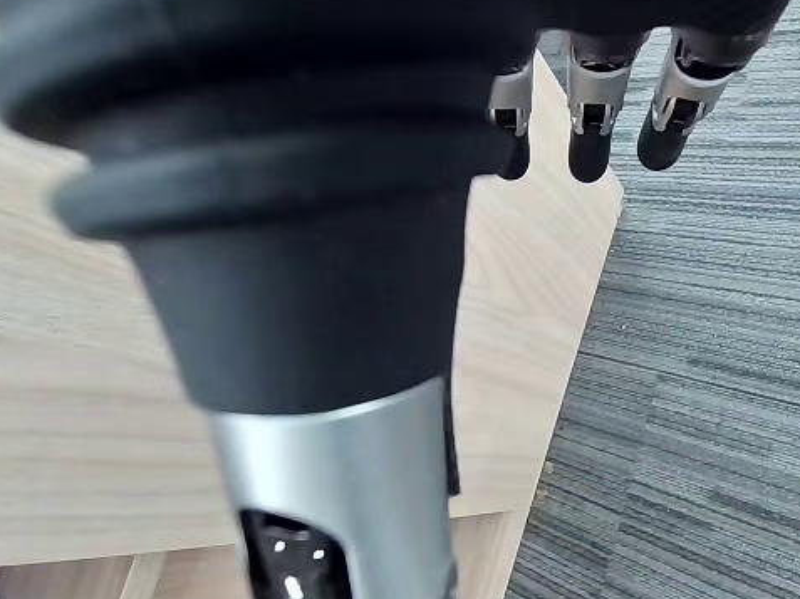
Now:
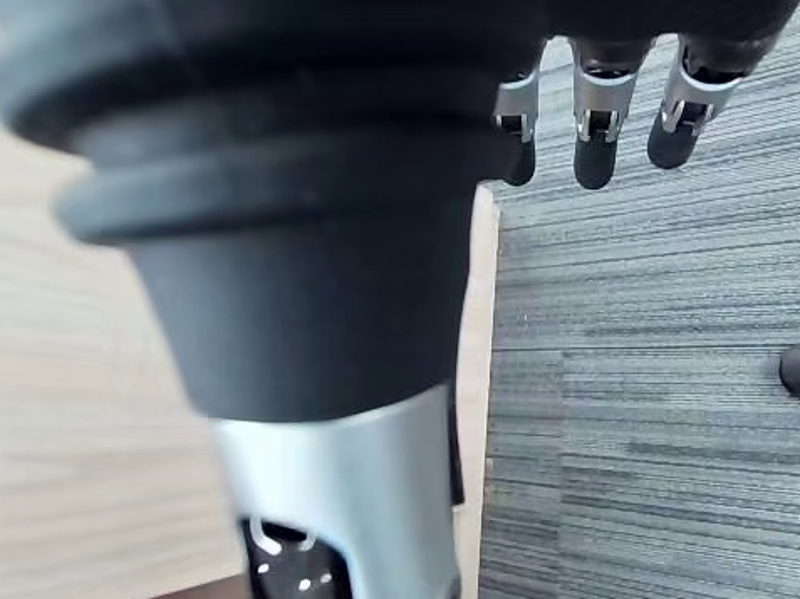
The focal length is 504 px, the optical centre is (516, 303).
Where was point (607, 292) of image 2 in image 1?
[724, 325]
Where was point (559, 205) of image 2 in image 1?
[689, 219]
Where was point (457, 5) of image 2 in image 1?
on the gripper
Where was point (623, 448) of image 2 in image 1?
[702, 494]
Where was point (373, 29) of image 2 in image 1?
on the gripper
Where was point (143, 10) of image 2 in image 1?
on the gripper
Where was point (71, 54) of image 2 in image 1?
on the gripper
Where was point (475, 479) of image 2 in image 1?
[530, 479]
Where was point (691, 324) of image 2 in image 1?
out of view
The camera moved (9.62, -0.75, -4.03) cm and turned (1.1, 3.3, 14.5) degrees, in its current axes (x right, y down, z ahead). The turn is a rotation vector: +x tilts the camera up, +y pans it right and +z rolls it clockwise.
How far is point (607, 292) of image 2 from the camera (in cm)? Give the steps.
In image 1: (724, 325)
Lens distortion: small
Corrected for the turn = (724, 325) rotated by (-1.1, -3.3, -14.5) degrees = (691, 286)
Disparity in x = 691 - 607 = 84 px
Pixels from centre = 691 - 516 = 175 px
Depth = (focal length × move right - pixels from centre × move ahead) / disparity = (504 × 9.62 - 175 × (-4.03)) / 84 = (4848.48 - (-705.25)) / 84 = 5553.73 / 84 = 66.1 cm
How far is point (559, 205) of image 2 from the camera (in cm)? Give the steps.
In image 1: (689, 219)
Lens distortion: small
Corrected for the turn = (689, 219) rotated by (-1.1, -3.3, -14.5) degrees = (632, 194)
Disparity in x = 632 - 559 = 73 px
Pixels from centre = 632 - 516 = 116 px
Depth = (focal length × move right - pixels from centre × move ahead) / disparity = (504 × 9.62 - 116 × (-4.03)) / 73 = (4848.48 - (-467.48)) / 73 = 5315.96 / 73 = 72.8 cm
